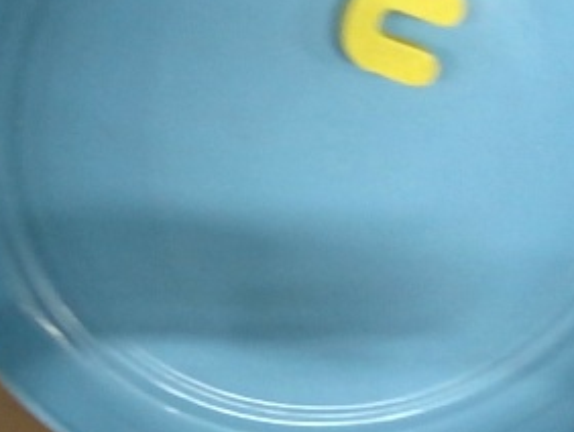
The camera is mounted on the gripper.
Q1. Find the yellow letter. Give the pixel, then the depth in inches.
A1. column 365, row 31, 6.8 in

